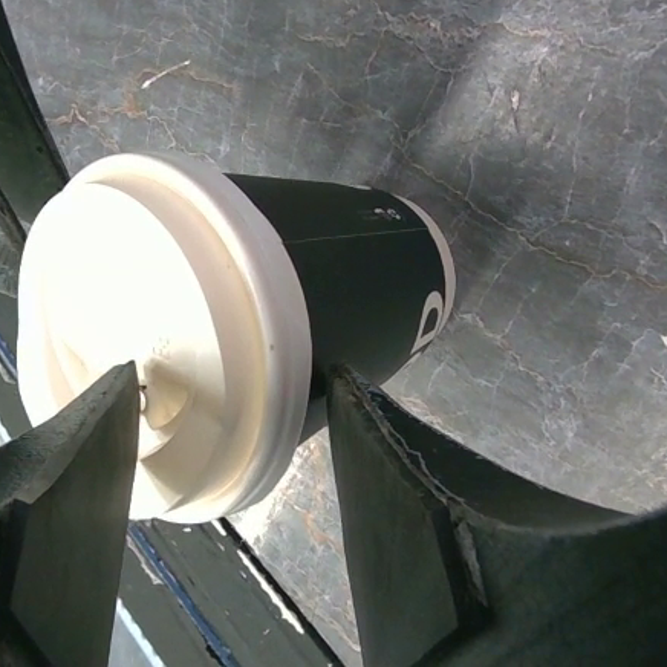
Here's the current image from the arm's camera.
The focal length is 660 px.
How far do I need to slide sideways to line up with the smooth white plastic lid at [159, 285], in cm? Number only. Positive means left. 1.5
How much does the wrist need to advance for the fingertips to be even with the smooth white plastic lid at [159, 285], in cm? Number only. 0.6
